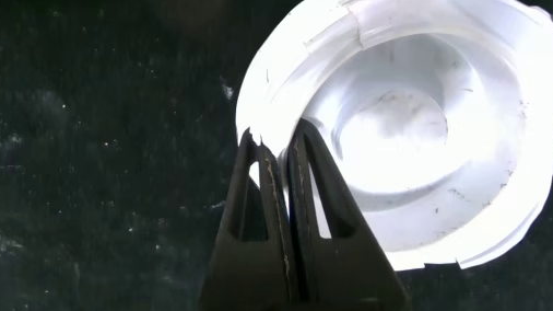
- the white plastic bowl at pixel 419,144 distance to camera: 5.2in
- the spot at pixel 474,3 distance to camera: 4.1in
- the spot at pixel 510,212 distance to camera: 5.1in
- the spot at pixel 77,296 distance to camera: 6.2in
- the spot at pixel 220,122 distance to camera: 5.0in
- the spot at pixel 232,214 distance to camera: 3.3in
